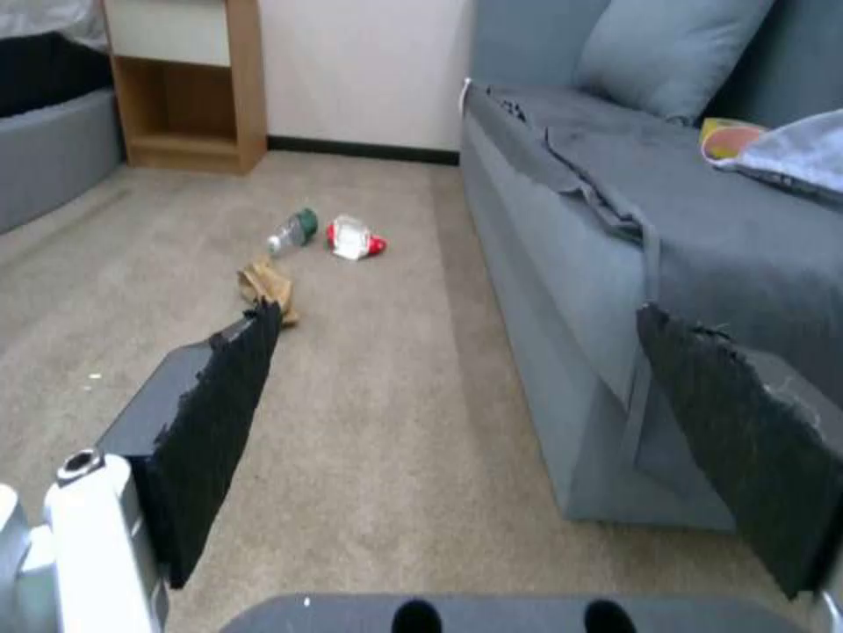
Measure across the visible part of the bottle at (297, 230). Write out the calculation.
Real span ≈ 15.2 cm
Opposite edges: (271, 255), (315, 214)
Span in the image = √((315 − 271)² + (255 − 214)²) = 60 px
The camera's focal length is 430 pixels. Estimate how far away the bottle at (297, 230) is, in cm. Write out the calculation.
Depth = focal length × real span / span in the image = 430 × 15.2 / 60 = 108.9 cm
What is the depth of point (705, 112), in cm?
116.6
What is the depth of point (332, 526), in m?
0.550
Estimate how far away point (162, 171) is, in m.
1.487
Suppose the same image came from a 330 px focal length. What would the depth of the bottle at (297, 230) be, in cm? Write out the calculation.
Depth = focal length × real span / span in the image = 330 × 15.2 / 60 = 83.6 cm
